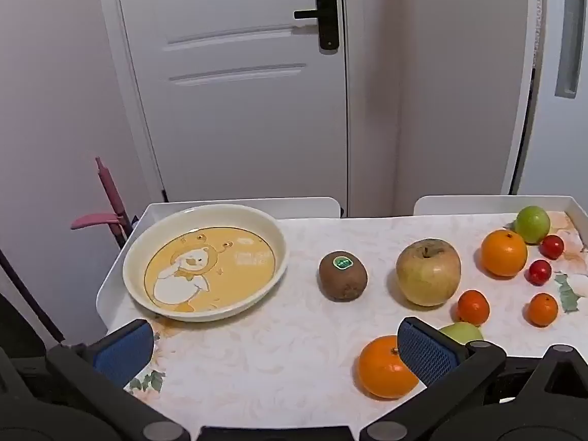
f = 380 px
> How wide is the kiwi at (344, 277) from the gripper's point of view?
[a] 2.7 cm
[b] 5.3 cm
b
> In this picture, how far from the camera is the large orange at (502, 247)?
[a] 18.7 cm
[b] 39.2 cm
b
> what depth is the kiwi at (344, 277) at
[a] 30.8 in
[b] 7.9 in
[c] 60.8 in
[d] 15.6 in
d
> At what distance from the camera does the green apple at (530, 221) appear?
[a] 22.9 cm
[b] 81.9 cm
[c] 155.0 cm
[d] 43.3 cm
d
